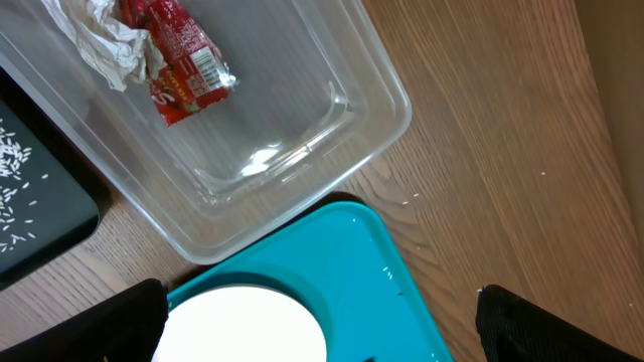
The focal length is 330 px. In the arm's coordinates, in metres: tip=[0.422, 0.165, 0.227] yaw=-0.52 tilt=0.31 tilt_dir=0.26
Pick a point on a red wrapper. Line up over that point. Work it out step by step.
Red wrapper: pixel (195, 79)
Spot straight below the gripper: (269, 160)
Error right in the picture ≈ -0.058 m
Error up in the picture ≈ 0.072 m
Picture right, in the arm's axes = (cos(yaw), sin(yaw)) = (cos(-0.52), sin(-0.52)) = (0.868, -0.497)
Picture up, in the arm's axes = (-sin(yaw), cos(yaw)) = (0.497, 0.868)
Move = error right · picture right + error up · picture up = -0.058 · (0.868, -0.497) + 0.072 · (0.497, 0.868) = (-0.015, 0.091) m
Target = tip + move = (0.422, 0.165) + (-0.015, 0.091) = (0.407, 0.256) m
Length of the move = √((-0.015)² + 0.091²) = 0.092 m
Lined up before the move (within 0.02 m)? 0.092 ≥ 0.02, so no
